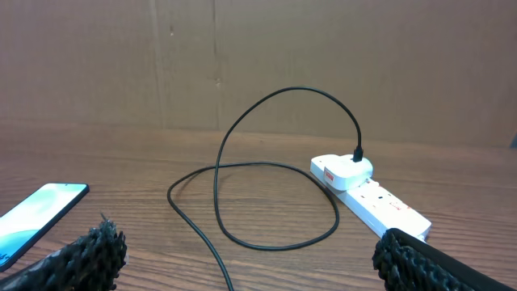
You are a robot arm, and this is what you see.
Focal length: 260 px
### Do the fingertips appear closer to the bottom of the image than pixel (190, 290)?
no

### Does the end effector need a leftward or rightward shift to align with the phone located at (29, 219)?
left

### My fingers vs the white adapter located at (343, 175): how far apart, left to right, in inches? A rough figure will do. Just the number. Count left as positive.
-5

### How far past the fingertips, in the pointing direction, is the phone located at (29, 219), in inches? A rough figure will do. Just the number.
8

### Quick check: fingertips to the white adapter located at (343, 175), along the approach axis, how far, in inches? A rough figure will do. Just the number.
10

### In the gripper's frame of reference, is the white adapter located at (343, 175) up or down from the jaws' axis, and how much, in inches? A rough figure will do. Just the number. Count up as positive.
-5

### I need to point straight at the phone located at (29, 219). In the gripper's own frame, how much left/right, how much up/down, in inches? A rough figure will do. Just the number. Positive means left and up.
12, -7

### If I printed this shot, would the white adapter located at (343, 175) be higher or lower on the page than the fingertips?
higher

